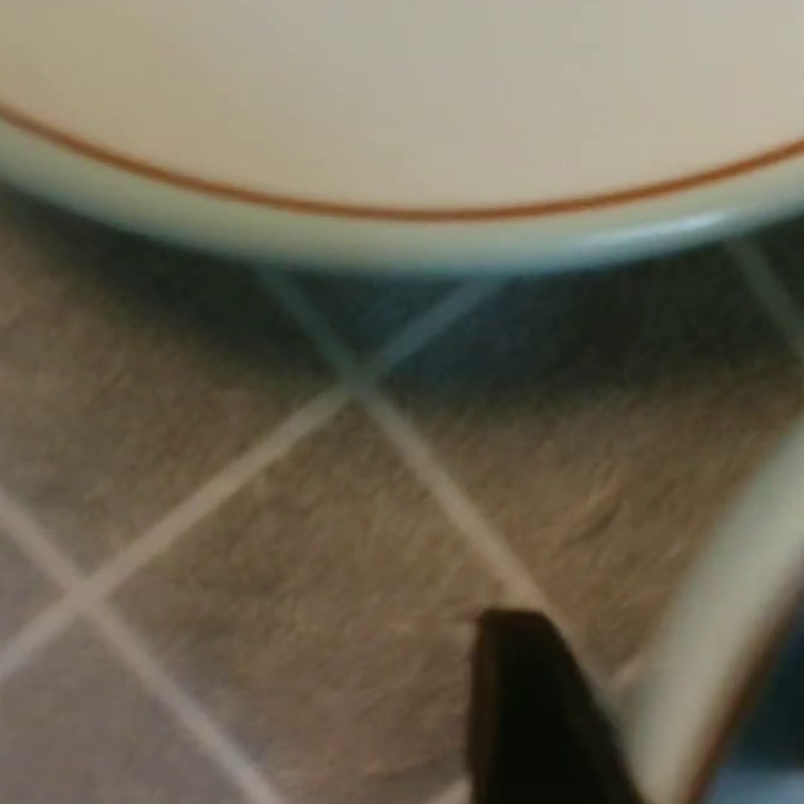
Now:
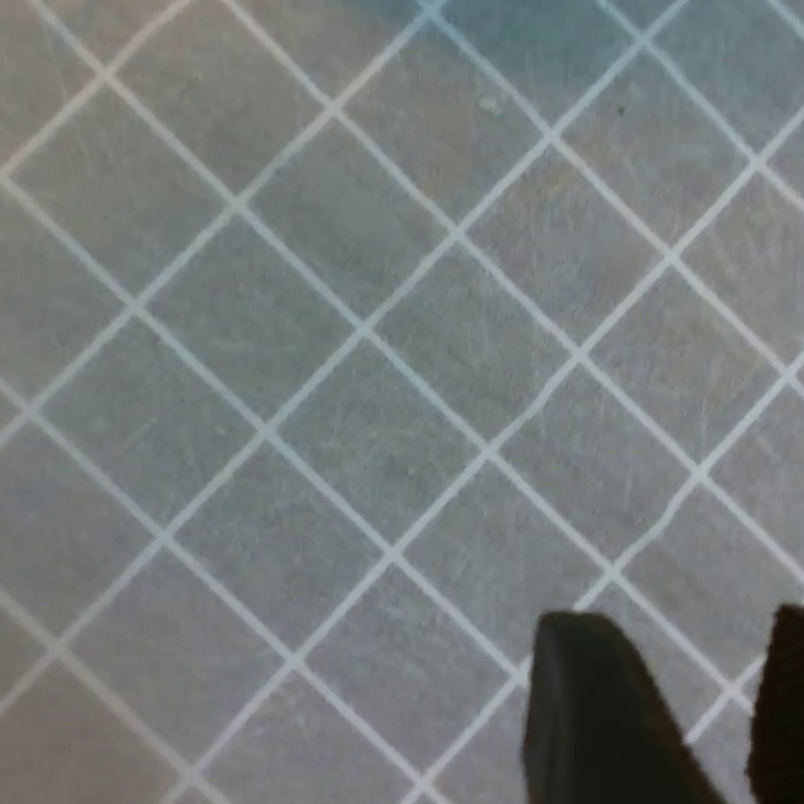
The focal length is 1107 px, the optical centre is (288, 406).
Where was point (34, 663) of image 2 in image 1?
out of view
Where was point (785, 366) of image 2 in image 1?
out of view
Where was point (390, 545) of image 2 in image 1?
out of view
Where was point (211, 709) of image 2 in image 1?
out of view
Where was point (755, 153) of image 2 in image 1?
out of view
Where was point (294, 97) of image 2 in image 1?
[20, 573]
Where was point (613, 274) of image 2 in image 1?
out of view
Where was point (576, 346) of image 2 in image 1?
out of view
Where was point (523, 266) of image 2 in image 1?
out of view
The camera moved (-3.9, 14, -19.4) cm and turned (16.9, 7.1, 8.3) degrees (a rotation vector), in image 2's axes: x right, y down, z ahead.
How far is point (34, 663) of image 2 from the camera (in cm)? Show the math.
In image 1: out of view, so can't triangulate
Estimated depth: about 28.1 cm
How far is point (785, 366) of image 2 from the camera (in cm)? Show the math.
In image 1: out of view, so can't triangulate
Estimated depth: about 31.8 cm
